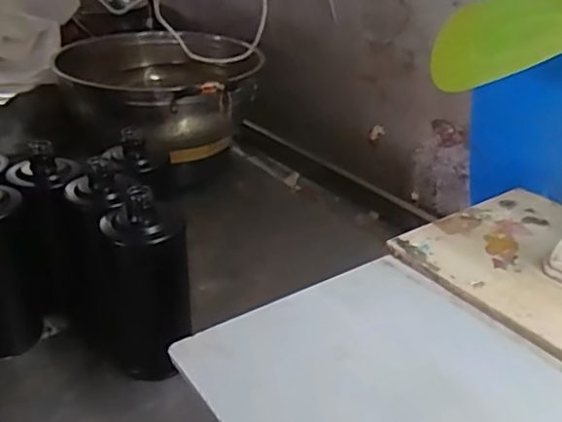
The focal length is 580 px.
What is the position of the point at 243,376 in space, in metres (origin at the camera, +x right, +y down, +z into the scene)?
(-0.028, 0.125, 0.433)

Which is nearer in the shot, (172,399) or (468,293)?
(468,293)

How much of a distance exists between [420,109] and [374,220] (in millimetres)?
202

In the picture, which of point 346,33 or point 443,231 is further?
point 346,33

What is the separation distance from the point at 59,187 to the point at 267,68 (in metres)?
0.42

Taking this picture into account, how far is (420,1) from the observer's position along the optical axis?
73.5 centimetres

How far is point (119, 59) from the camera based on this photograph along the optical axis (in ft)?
3.41

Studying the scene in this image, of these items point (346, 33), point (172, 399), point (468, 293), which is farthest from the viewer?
point (346, 33)

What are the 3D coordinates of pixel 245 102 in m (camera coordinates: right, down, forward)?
(-0.055, -0.169, 0.899)

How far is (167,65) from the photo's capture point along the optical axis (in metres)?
1.06

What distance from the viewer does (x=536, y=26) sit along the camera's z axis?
0.44 m

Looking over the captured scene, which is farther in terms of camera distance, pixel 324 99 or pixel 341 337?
pixel 324 99

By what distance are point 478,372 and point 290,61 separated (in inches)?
23.84

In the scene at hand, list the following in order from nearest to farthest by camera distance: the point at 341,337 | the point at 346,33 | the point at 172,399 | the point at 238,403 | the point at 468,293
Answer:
the point at 238,403
the point at 341,337
the point at 468,293
the point at 172,399
the point at 346,33

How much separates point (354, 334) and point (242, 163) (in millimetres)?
552

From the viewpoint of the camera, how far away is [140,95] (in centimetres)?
79.6

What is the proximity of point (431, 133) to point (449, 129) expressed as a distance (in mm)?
33

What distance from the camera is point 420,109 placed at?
0.78 m

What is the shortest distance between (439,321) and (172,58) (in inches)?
30.53

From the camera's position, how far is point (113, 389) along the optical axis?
0.58 m

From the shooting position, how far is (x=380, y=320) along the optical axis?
476mm

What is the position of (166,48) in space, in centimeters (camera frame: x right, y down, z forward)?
(-21.2, -30.2, 106.8)

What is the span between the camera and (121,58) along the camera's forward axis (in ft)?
3.41
